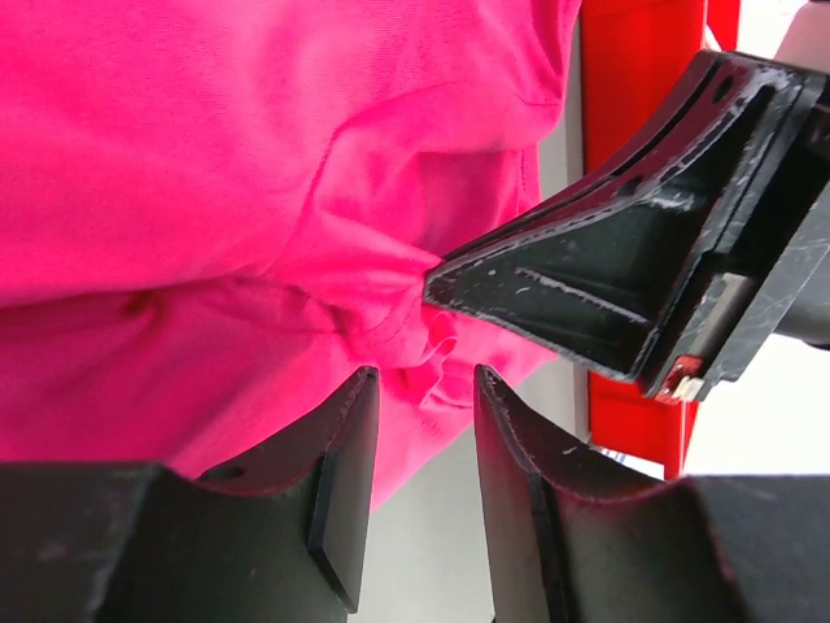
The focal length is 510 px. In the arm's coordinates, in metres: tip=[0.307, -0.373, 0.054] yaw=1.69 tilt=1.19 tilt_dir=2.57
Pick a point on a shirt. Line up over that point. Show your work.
Shirt: pixel (195, 156)
Spot straight below the gripper: (343, 367)
Offset right in the image ≈ -0.060 m
Offset up in the image ≈ 0.055 m
Image right, in the arm's axes = (cos(yaw), sin(yaw)) = (cos(1.69), sin(1.69)) = (-0.119, 0.993)
Image up, in the arm's axes = (-sin(yaw), cos(yaw)) = (-0.993, -0.119)
Move = offset right × image right + offset up × image up = -0.060 × (-0.119, 0.993) + 0.055 × (-0.993, -0.119) = (-0.047, -0.066) m
Target = tip + move = (0.307, -0.373) + (-0.047, -0.066) = (0.260, -0.439) m
Length of the move = √((-0.047)² + (-0.066)²) = 0.081 m
Already lined up (within 0.02 m)? 0.081 ≥ 0.02, so no
